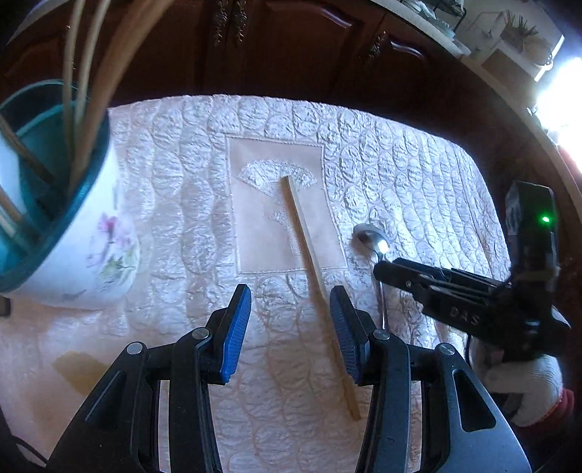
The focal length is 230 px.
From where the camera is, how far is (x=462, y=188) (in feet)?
1.019

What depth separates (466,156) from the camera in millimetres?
337

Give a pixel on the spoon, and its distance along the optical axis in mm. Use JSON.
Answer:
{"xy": [370, 237], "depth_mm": 225}

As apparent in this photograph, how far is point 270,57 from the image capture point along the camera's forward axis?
1.529 feet

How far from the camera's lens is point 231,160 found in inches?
8.05

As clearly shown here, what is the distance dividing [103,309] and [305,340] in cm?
16.6

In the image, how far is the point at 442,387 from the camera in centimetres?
4.8

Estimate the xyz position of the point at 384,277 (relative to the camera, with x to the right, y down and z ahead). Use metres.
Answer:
(0.081, 0.035, 0.182)

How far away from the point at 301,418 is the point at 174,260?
0.160 metres

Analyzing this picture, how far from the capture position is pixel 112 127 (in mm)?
152

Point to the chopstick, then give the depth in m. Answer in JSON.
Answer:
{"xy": [317, 276], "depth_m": 0.189}

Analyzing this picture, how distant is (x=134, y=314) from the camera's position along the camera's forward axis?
0.136 m

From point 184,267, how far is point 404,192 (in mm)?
270

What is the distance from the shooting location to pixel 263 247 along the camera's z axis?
0.190m

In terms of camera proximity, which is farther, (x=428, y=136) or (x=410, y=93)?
(x=410, y=93)

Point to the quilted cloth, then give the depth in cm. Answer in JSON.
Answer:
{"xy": [403, 174], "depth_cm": 27.2}

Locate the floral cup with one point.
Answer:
(82, 233)

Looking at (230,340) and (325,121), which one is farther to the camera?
(325,121)

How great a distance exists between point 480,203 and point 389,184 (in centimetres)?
24.1

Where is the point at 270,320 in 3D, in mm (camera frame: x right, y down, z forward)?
(-16, 64, 165)

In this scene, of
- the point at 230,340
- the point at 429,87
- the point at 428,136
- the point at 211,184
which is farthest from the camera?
the point at 429,87
